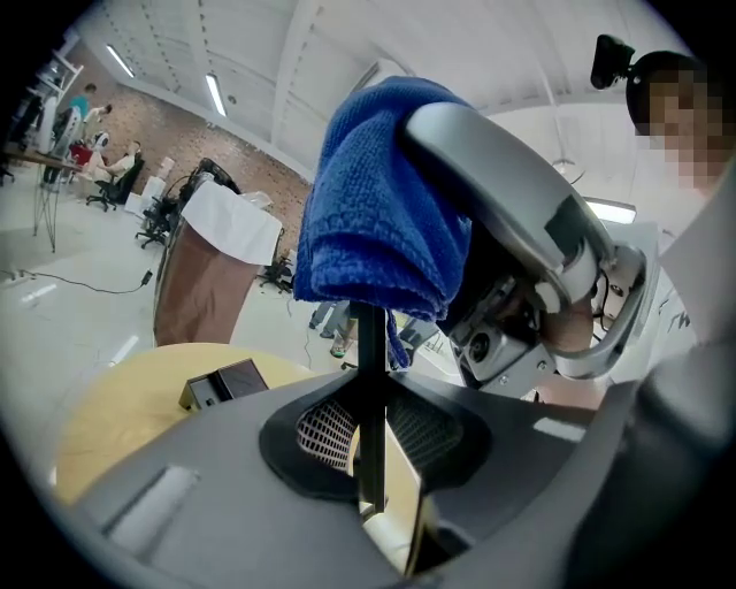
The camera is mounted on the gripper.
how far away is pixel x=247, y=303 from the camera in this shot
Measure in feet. 6.9 ft
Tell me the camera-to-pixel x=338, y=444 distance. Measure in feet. 0.2 ft
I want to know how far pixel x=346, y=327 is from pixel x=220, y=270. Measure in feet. 6.4 ft
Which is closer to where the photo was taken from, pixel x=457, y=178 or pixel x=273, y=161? Pixel x=457, y=178
